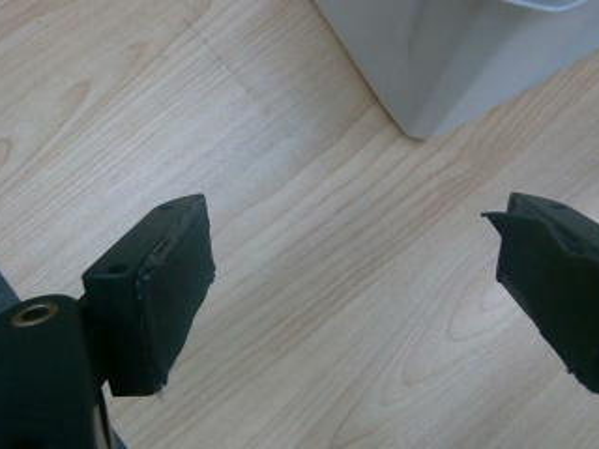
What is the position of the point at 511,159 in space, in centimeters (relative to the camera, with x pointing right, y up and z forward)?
(11.3, 3.4, 20.8)

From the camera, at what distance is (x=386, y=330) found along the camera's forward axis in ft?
0.64

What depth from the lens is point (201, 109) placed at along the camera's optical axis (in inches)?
8.64

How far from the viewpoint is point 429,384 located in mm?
190

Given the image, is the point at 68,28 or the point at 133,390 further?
the point at 68,28

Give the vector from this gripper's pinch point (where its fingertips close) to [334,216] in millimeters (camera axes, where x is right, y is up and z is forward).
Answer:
(0, 11, 95)

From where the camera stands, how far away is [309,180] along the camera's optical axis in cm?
21.0

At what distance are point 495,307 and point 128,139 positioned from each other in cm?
20.7

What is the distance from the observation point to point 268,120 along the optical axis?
21.7cm

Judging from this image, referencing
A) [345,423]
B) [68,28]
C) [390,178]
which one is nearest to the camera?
[345,423]

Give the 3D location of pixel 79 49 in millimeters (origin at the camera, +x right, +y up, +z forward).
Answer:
(-120, 96, 228)

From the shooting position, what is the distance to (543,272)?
8.4 centimetres

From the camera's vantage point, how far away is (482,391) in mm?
188

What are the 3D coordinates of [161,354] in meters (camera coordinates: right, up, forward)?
(-0.026, -0.025, 0.079)

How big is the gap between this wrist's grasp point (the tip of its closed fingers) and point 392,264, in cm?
9.5

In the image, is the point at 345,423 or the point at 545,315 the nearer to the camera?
the point at 545,315

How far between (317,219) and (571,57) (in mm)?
152

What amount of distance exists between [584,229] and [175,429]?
18.6cm

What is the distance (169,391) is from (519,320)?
0.17 metres

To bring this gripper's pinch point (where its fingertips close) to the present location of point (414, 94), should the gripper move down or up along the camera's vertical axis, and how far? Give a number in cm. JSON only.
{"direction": "up", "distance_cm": 6.2}

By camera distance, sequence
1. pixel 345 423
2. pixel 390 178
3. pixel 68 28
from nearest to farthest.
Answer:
pixel 345 423
pixel 390 178
pixel 68 28

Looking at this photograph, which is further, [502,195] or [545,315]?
[502,195]

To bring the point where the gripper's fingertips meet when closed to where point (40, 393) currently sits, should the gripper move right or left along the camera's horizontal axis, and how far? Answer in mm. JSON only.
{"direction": "left", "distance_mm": 52}

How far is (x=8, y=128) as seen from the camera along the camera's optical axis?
0.723 ft

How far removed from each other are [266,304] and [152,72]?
0.14 metres

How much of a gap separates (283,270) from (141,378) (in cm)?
12.7

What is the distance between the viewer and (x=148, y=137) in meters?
0.22
